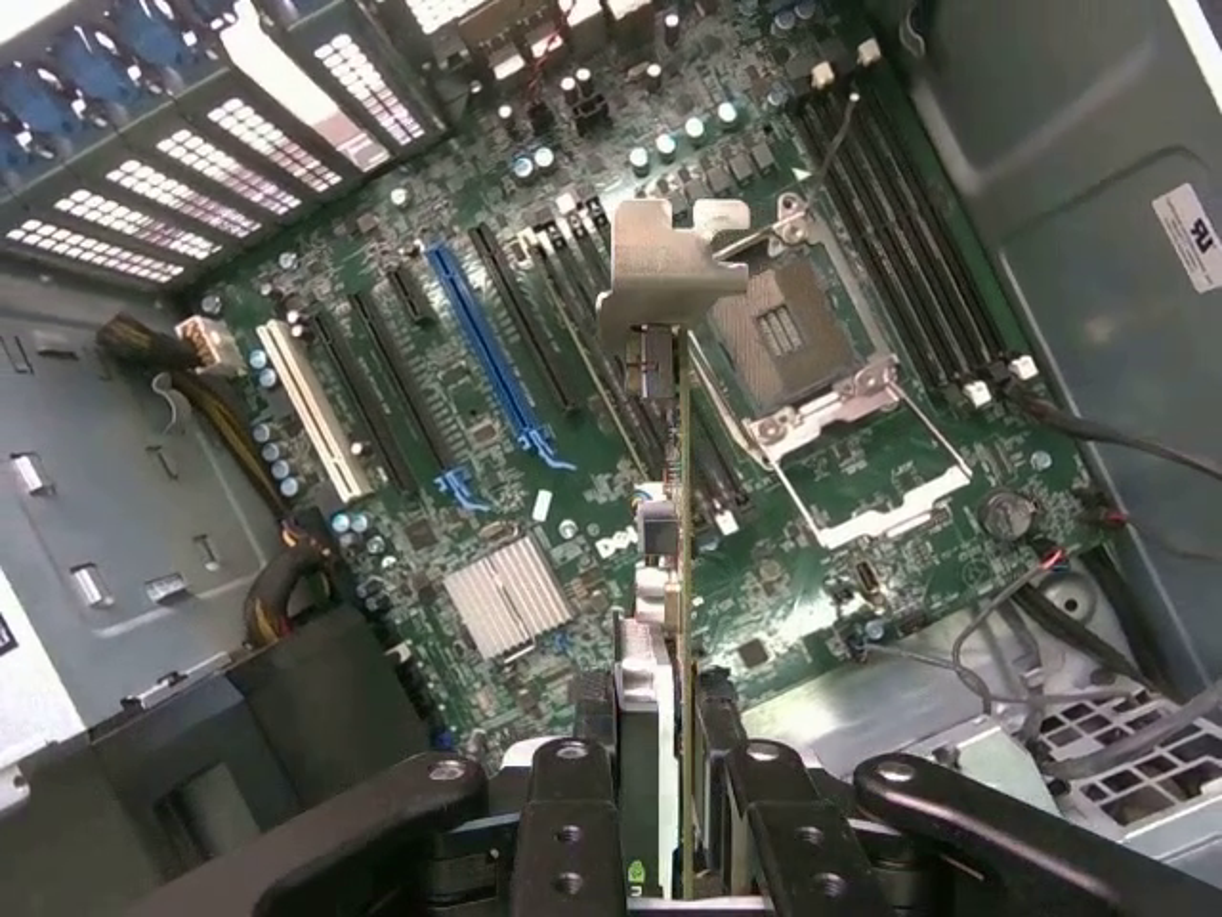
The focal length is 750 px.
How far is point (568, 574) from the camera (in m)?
0.339
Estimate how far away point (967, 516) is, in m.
0.325
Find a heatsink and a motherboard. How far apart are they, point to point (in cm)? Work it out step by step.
Heatsink: pixel (506, 597), depth ≈ 33.4 cm
Motherboard: pixel (440, 396), depth ≈ 33.8 cm
Difference across the image ≈ 9.4 cm
Depth difference = 33.8 − 33.4 = 0.4 cm
Total distance = √(difference across the image² + depth difference²) = √(9.4² + 0.4²) = 9.4 cm
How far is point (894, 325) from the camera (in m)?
0.321
